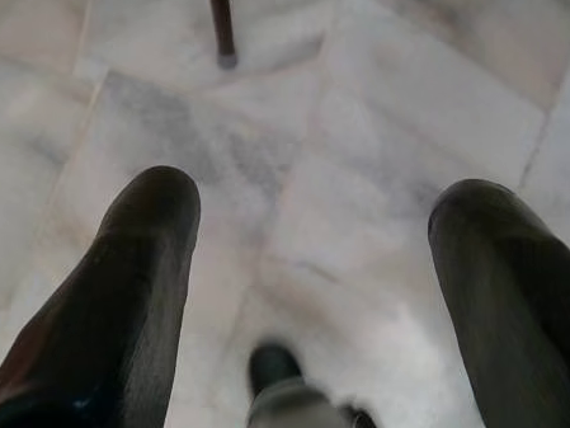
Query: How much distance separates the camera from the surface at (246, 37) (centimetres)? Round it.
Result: 66cm
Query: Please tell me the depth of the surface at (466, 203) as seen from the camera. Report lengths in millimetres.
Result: 96mm
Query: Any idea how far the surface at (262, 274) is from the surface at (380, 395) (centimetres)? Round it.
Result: 21cm
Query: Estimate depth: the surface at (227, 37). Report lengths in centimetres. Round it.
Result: 60cm
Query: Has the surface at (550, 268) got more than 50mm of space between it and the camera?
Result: yep
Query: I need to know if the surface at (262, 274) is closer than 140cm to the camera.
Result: yep
